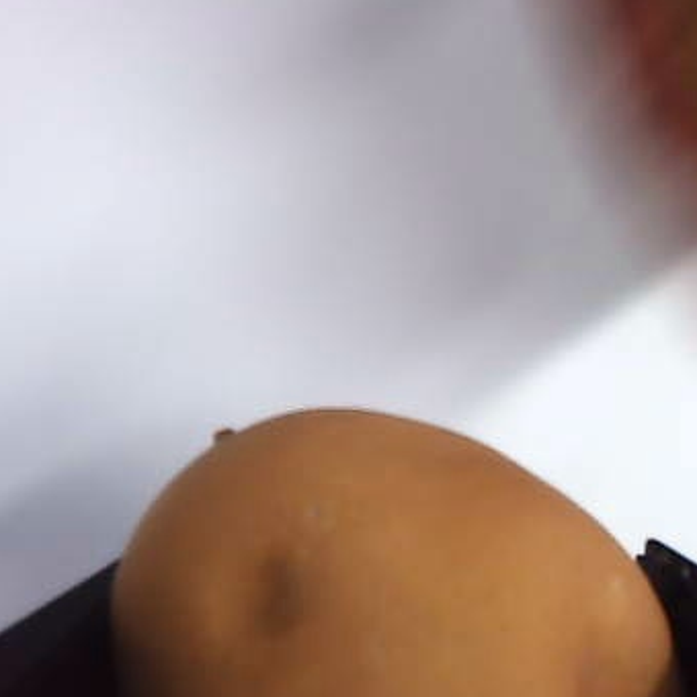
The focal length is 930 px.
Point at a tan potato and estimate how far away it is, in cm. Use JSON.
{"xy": [396, 661], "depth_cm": 8.7}
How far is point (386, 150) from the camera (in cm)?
32.5
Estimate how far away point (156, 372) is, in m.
0.286
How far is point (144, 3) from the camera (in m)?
0.316
